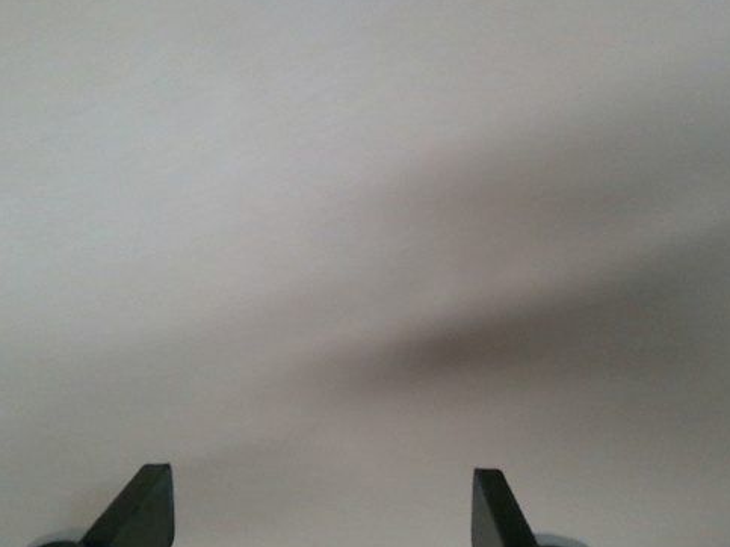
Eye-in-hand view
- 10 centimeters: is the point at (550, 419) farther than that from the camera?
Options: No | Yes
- Yes
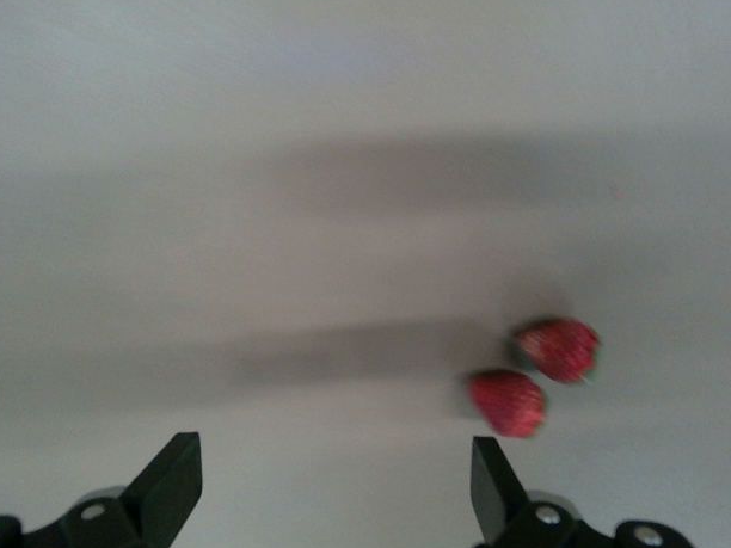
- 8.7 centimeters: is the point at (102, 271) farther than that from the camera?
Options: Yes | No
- Yes
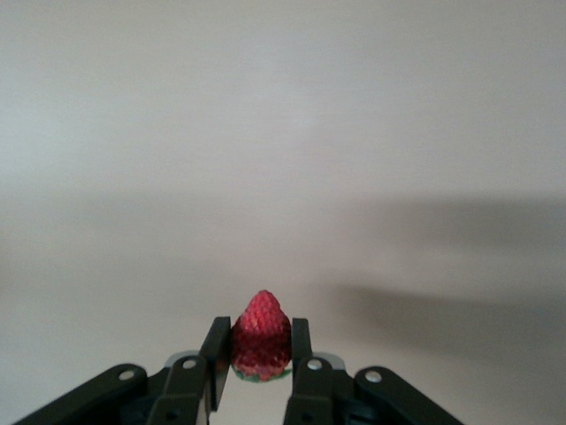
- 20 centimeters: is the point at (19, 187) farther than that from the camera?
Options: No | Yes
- Yes
